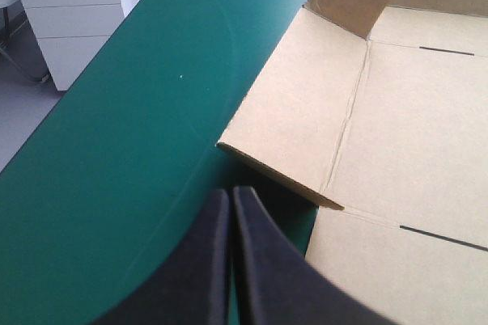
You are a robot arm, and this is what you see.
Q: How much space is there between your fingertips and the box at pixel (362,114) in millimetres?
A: 323
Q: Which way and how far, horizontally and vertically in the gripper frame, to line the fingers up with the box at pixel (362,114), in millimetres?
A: 141 right; 75 down
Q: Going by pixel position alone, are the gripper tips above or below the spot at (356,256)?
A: above
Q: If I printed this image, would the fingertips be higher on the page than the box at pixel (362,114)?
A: no
